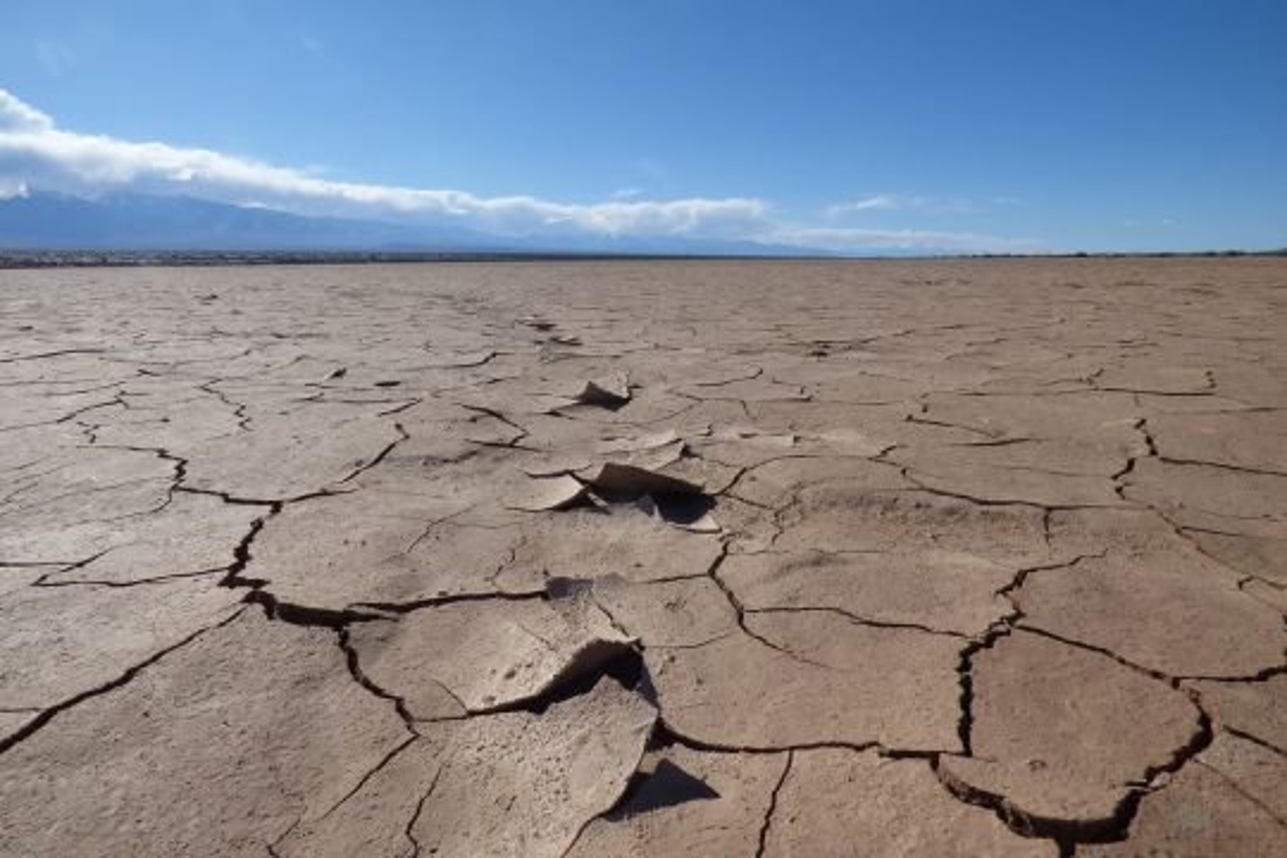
- lens-to-curled mud flake at (x=546, y=494) distance: 124.7 cm.
- pixel (x=206, y=685) distance from viewpoint: 83.8 cm.
- straight-line distance the curled mud flake at (x=546, y=494) to pixel (x=530, y=704): 45.7 cm.
- range to pixel (x=580, y=592): 97.7 cm.
- estimated depth of pixel (x=530, y=704): 81.3 cm.
- pixel (x=1054, y=644) distance from lens: 86.8 cm.
- pixel (x=206, y=685) → pixel (x=1054, y=644) length: 70.8 cm.
